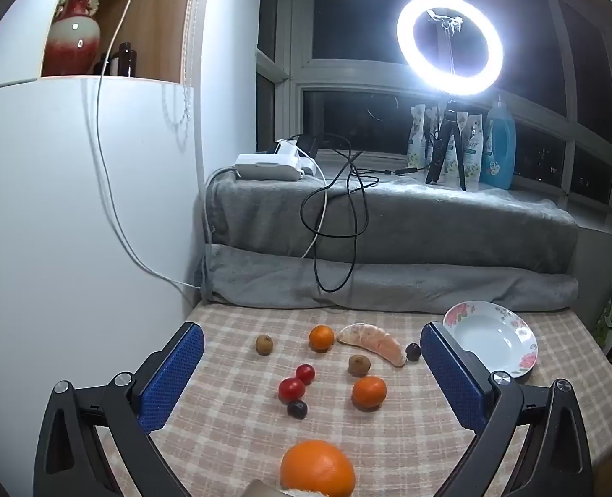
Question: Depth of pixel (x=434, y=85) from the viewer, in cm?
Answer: 43.7 cm

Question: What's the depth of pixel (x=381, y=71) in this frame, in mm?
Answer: 904 mm

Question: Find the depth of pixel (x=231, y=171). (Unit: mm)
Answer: 483 mm

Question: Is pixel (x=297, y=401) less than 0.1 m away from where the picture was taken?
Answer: no

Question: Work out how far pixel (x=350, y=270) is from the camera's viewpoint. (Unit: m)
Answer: 0.431 m

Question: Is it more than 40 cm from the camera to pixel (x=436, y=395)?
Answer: no

